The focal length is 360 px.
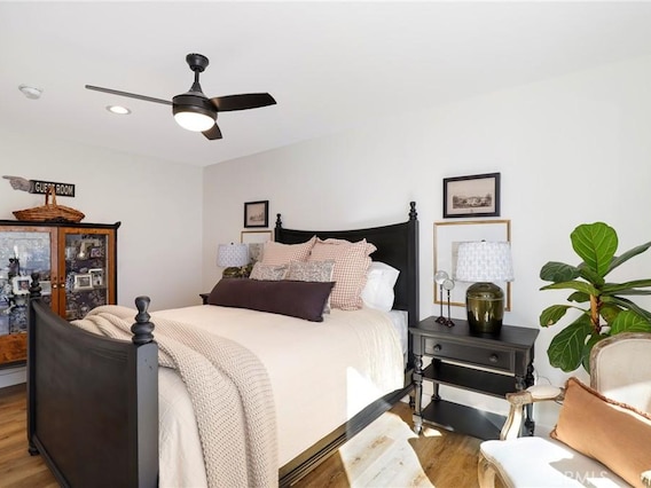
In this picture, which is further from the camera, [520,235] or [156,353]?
[520,235]

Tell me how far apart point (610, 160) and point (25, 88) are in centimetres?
383

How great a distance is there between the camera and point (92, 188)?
3.72 m

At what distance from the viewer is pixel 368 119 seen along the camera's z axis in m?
3.18

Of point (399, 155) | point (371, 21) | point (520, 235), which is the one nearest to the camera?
point (371, 21)

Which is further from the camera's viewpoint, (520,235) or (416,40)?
(520,235)

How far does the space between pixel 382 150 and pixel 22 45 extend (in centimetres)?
251

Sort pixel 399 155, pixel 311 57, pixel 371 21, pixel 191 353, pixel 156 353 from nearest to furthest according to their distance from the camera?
pixel 156 353 < pixel 191 353 < pixel 371 21 < pixel 311 57 < pixel 399 155

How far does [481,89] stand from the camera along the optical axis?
2593 millimetres

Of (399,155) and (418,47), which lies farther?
(399,155)

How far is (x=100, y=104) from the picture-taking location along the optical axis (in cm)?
269

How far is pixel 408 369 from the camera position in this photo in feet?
8.99

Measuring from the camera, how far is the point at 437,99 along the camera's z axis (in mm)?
2739

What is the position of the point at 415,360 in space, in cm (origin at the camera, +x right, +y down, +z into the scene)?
(62, 80, 250)

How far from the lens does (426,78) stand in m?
2.39

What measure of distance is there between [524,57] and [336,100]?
1225 mm

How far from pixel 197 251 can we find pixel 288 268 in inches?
90.9

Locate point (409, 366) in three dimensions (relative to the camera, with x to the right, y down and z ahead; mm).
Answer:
(640, 932, 2758)

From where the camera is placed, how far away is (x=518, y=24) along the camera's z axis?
182 cm

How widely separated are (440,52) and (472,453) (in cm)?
244

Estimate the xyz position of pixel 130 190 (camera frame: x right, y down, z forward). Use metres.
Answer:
(-2.26, -0.62, 4.04)

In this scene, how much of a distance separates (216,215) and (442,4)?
365 centimetres

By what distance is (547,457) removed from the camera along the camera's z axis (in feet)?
4.62
